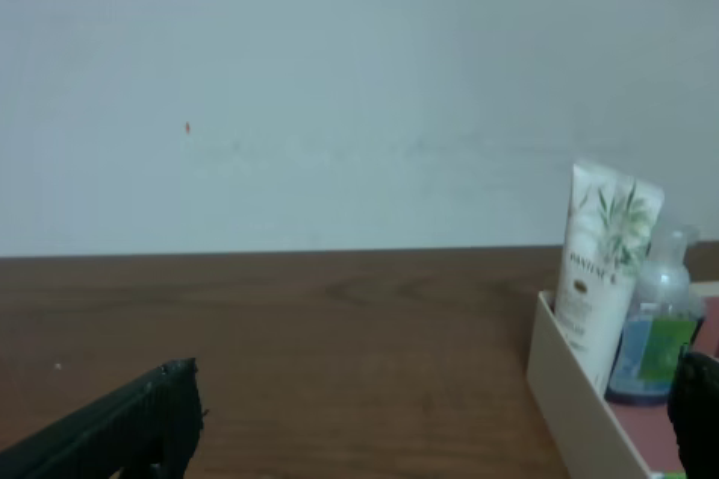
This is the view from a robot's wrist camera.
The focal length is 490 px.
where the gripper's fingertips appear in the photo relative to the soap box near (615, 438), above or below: Above
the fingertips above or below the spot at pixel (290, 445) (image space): Above
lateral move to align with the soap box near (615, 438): Right 0.111 m
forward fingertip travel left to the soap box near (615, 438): 0.127 m
